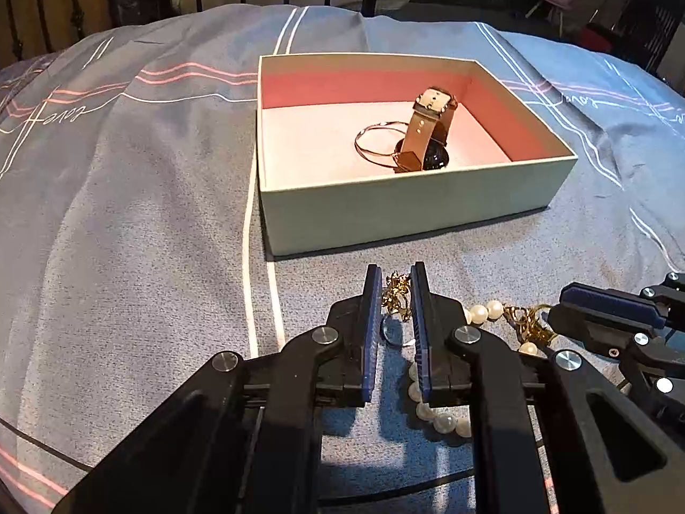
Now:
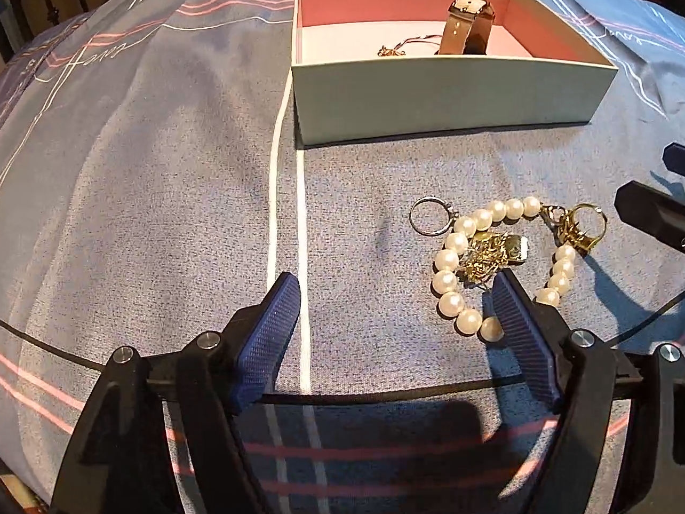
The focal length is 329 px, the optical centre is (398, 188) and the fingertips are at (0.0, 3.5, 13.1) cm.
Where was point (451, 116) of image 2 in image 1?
[416, 224]
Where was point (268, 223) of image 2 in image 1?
[248, 341]
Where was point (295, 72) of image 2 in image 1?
[263, 193]
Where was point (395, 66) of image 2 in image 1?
[361, 188]
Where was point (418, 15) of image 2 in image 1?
[379, 96]
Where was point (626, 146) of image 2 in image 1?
[584, 228]
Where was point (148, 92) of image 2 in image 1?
[110, 173]
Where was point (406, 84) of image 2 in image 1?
[373, 202]
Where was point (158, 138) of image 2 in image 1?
[125, 238]
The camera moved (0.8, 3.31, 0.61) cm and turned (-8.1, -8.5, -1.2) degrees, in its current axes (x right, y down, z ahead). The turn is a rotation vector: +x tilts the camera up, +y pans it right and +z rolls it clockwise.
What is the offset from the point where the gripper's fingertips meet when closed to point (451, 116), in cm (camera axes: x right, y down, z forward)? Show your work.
In image 1: (416, 224)
Lens distortion: small
Corrected for the turn = (416, 224) rotated by (8.1, 8.5, 1.2) degrees = (465, 178)
Parallax in y = 178 - 116 = 62 px
Pixels from centre = 178 - 188 = -10 px
Depth = (focal length × move down - pixels from centre × move ahead) / parallax = (329 × 3.31 - (-10) × 0.61) / 62 = (1088.99 - (-6.1)) / 62 = 1095.09 / 62 = 17.7 cm
Right of the camera ≈ 3.0 cm
Down from the camera ≈ -4.0 cm
Offset = (right, down, depth) - fingertips = (3.0, -4.0, 17.7) - (0.0, 3.5, 13.1) = (3.0, -7.5, 4.6) cm
Between the fingers? no
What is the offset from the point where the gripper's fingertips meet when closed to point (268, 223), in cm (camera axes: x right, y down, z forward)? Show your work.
In image 1: (248, 341)
Lens distortion: too large to triangulate
Depth by eye ≈ 13.4 cm
Right of the camera ≈ -5.6 cm
Down from the camera ≈ 1.5 cm
Offset = (right, down, depth) - fingertips = (-5.6, 1.5, 13.4) - (0.0, 3.5, 13.1) = (-5.6, -2.0, 0.3) cm
Between the fingers? no
